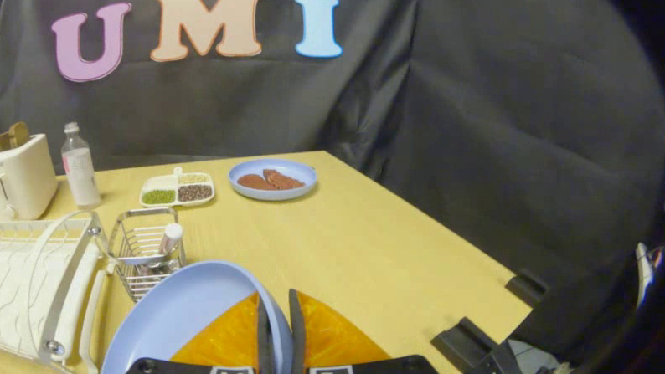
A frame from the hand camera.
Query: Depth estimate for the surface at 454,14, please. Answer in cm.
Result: 81.8 cm
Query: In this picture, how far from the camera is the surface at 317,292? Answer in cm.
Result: 35.5 cm
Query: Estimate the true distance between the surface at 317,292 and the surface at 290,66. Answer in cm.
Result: 78.2 cm
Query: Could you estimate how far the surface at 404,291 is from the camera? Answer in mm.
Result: 379 mm
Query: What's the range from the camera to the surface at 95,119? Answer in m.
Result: 0.577 m
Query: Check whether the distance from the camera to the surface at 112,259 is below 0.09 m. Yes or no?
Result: no
